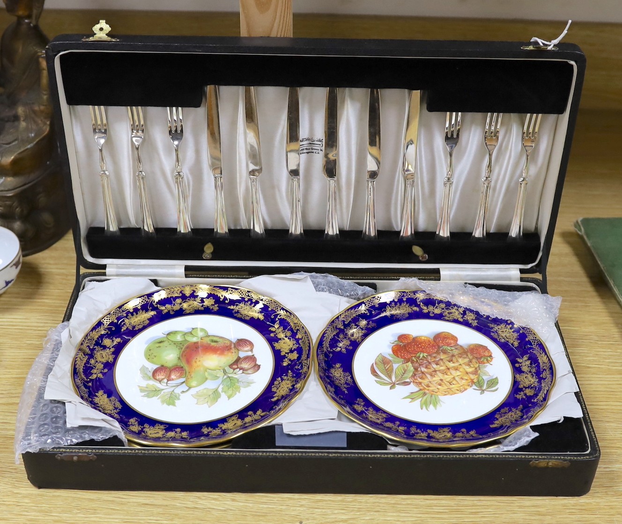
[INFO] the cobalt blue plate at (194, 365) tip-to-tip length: 8.3 inches
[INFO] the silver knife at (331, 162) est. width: 0.5 inches
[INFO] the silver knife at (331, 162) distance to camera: 36.5 inches
